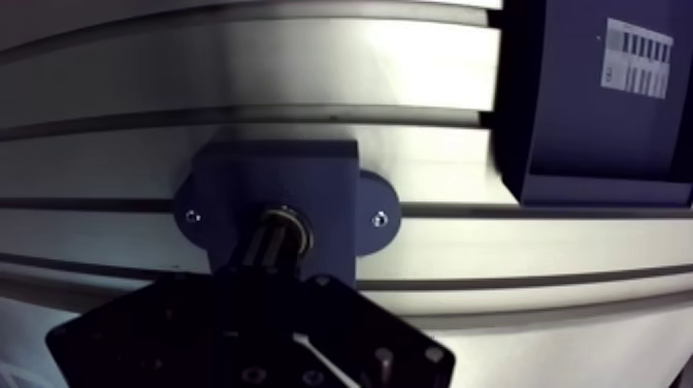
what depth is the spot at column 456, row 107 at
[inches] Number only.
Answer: 7.0
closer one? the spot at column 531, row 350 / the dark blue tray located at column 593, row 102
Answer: dark blue tray located at column 593, row 102
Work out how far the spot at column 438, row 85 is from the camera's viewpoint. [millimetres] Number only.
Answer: 174
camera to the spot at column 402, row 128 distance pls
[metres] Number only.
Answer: 0.184
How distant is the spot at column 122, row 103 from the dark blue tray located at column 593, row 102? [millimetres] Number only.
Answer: 243
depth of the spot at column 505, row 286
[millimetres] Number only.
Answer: 230
